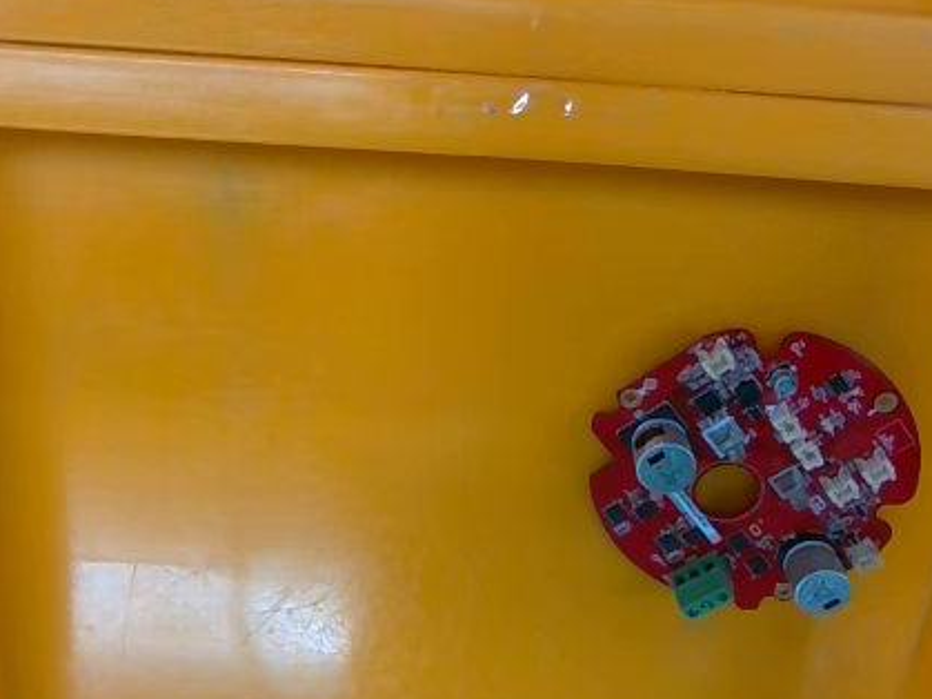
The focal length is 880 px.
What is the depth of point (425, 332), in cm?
24.4
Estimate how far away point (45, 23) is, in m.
0.156
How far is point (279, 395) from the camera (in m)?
0.249
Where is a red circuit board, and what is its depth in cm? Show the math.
Position in the image: (837, 441)
Edges: (601, 517), (908, 410)
Size in the image = √((908 - 601)² + (517 - 410)²) = 325 px
True size ≈ 9.1 cm
Distance = focal length · true size / size in the image = 880 · 9.1 / 325 = 24.6 cm
